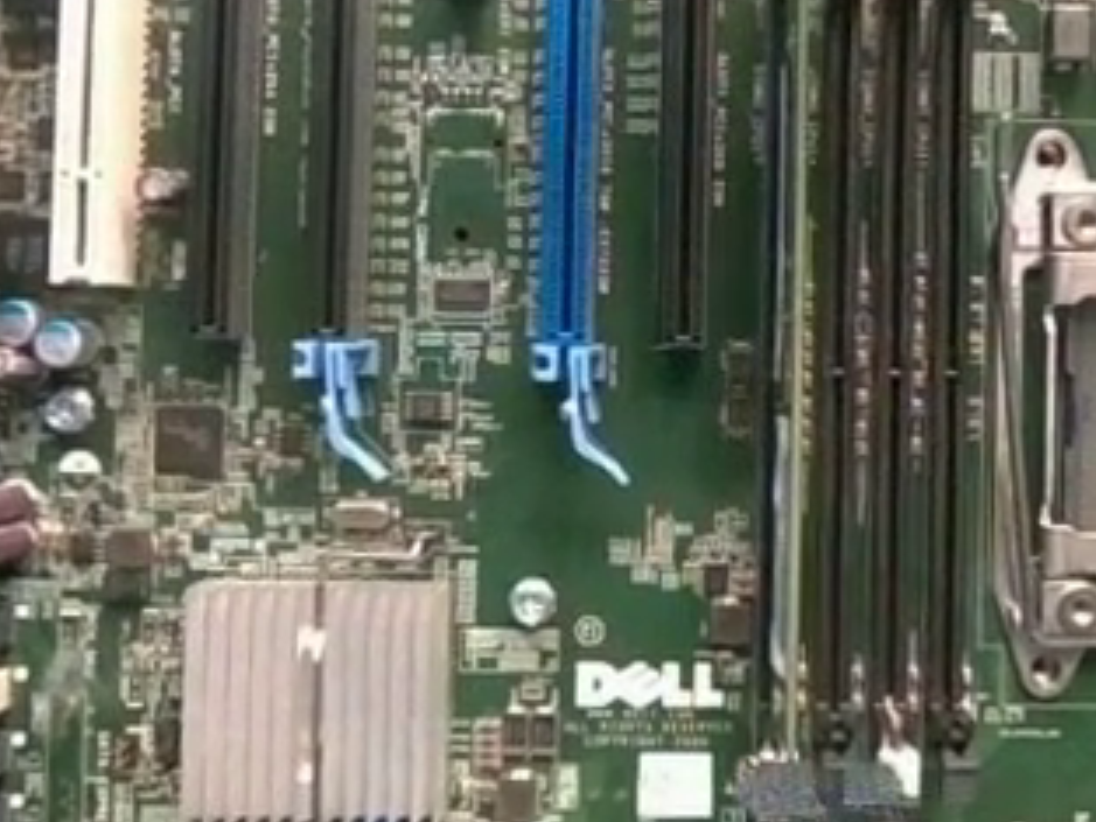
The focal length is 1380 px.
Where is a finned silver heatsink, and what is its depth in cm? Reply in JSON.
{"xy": [313, 676], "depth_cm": 23.9}
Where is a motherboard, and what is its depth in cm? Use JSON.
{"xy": [733, 243], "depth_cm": 25.4}
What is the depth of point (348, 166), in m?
0.242
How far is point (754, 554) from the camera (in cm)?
25.1
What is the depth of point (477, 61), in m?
0.252
